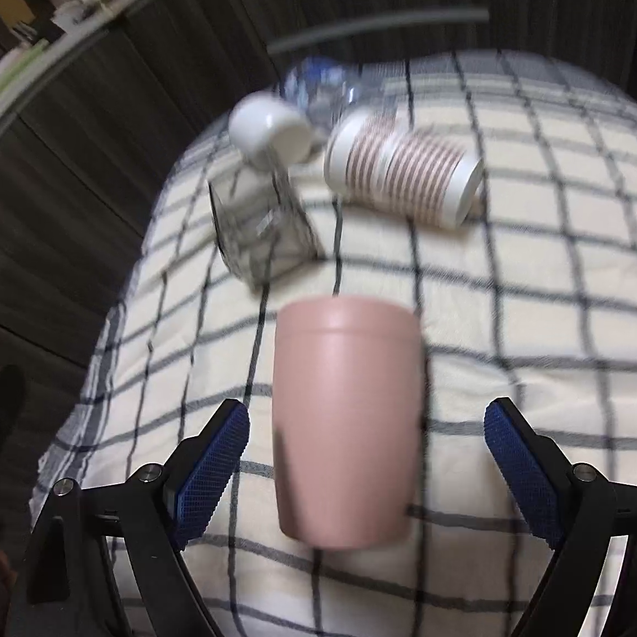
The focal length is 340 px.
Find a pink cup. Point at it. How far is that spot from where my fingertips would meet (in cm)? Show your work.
Where the fingertips would meet: pixel (369, 405), depth ≈ 12.9 cm
Pink cup: pixel (347, 374), depth ≈ 13.7 cm
Ahead = object depth - fingertip depth = 13.7 - 12.9 = 0.8 cm
Right of the fingertips ≈ -0.9 cm
Down from the fingertips ≈ -1.1 cm
Straight-line distance = √(ahead² + right² + down²) = √(0.8² + (-0.9)² + (-1.1)²) = 1.6 cm
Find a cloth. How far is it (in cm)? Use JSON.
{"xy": [583, 296], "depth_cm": 18.8}
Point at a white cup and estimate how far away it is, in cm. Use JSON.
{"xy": [265, 124], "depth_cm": 25.6}
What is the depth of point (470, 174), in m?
0.190
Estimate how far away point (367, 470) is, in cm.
12.9
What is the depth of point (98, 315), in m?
0.675
